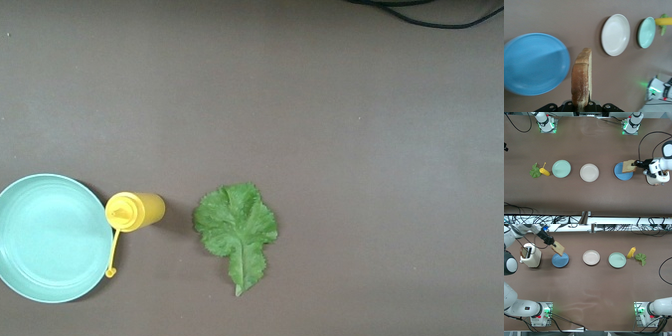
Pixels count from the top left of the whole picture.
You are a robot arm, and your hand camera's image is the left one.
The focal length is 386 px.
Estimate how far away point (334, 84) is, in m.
0.567
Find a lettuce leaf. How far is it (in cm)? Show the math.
Location: (238, 228)
Edges: (212, 191), (265, 268)
Size in the image = sqrt((265 - 212)^2 + (268 - 191)^2) = 93 px
Real size: about 14.3 cm
Depth = focal length * real size / size in the image = 386 * 14.3 / 93 = 59.4 cm
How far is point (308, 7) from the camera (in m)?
0.557
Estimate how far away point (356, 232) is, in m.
0.587
